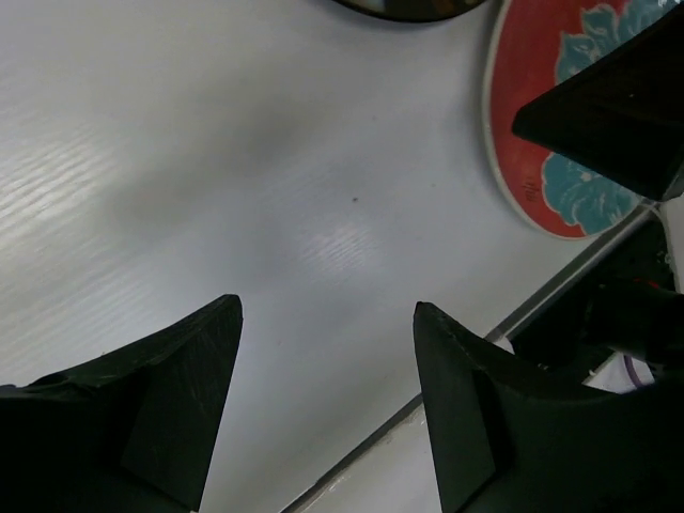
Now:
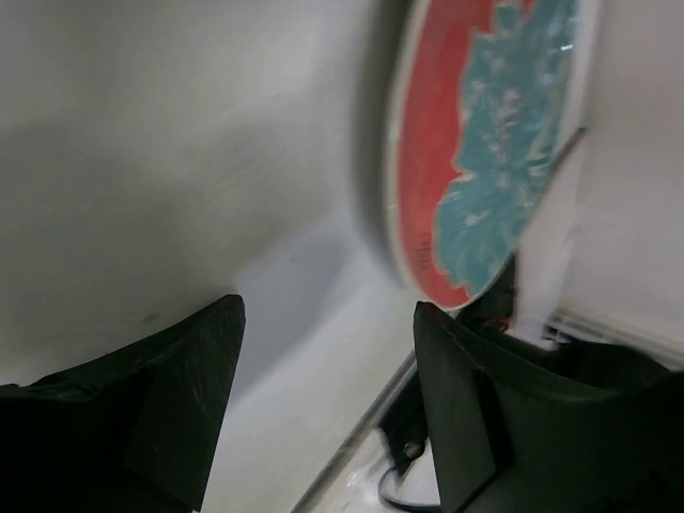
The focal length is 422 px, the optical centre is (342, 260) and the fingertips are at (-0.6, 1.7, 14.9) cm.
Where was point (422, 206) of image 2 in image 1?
[529, 159]
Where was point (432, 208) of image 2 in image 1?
[541, 161]
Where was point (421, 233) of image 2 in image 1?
[528, 176]
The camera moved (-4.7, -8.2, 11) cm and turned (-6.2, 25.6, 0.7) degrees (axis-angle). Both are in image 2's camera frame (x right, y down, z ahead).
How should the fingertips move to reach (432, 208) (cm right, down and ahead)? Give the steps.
In image 1: (541, 161)
Lens distortion: small
Corrected for the turn = (541, 161) rotated by (6.2, -25.6, -0.7) degrees = (341, 122)
Disparity in x = 341 - 432 = -91 px
Pixels from centre = 341 - 342 = -1 px
Depth = (focal length · move right - pixels from centre · move ahead) / disparity = (422 · (-4.7) - (-1) · 11) / (-91) = (-1983.4 - (-11)) / (-91) = -1972.4 / (-91) = 21.7 cm
Right of the camera = (x - centre x) · depth / focal length = (432 - 342) · 21.7 / 422 = 4.6 cm
Down from the camera = (y - centre y) · depth / focal length = (208 - 260) · 21.7 / 422 = -2.7 cm
From the fingertips = (right, down, depth) - fingertips = (4.6, -2.7, 21.7) - (-0.6, 1.7, 14.9) = (5.2, -4.4, 6.8) cm
Is that point where the fingertips would close? no
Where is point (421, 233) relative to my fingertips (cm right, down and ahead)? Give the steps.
In image 1: (528, 176)
Lens distortion: small
Corrected for the turn = (528, 176) rotated by (6.2, -25.6, -0.7) degrees = (329, 135)
Disparity in y = 135 - 233 = -98 px
Pixels from centre = 135 - 260 = -125 px
Depth = (focal length · move down - pixels from centre · move ahead) / disparity = (422 · (-8.2) - (-125) · 11) / (-98) = (-3460.4 - (-1375)) / (-98) = -2085.4 / (-98) = 21.3 cm
Right of the camera = (x - centre x) · depth / focal length = (421 - 342) · 21.3 / 422 = 4.0 cm
Down from the camera = (y - centre y) · depth / focal length = (233 - 260) · 21.3 / 422 = -1.4 cm
From the fingertips = (right, down, depth) - fingertips = (4.0, -1.4, 21.3) - (-0.6, 1.7, 14.9) = (4.6, -3.1, 6.4) cm
Is that point where the fingertips would close? no
